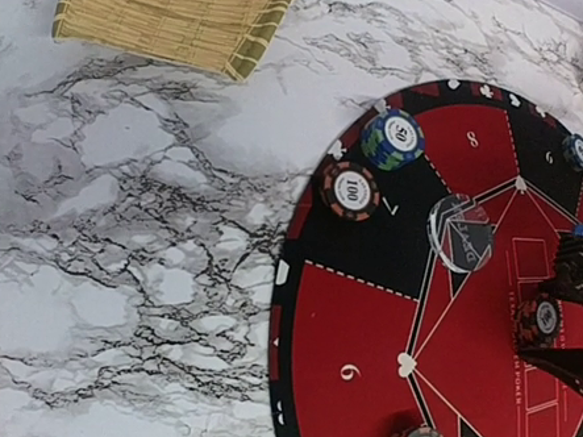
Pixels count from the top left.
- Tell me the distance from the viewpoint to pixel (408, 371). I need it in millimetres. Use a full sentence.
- The estimated depth of pixel (408, 371) from the camera is 281 millimetres.
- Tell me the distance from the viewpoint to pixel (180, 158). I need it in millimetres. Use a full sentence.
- The estimated depth of pixel (180, 158) from the camera is 269 millimetres.
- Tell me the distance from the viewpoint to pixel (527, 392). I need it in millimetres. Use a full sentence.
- The estimated depth of pixel (527, 392) from the camera is 313 millimetres.
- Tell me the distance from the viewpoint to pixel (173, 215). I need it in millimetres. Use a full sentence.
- The estimated depth of pixel (173, 215) from the camera is 258 millimetres.
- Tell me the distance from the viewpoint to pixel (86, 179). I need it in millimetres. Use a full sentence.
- The estimated depth of pixel (86, 179) from the camera is 245 millimetres.
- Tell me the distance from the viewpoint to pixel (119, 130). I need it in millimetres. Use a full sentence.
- The estimated depth of pixel (119, 130) from the camera is 259 millimetres.
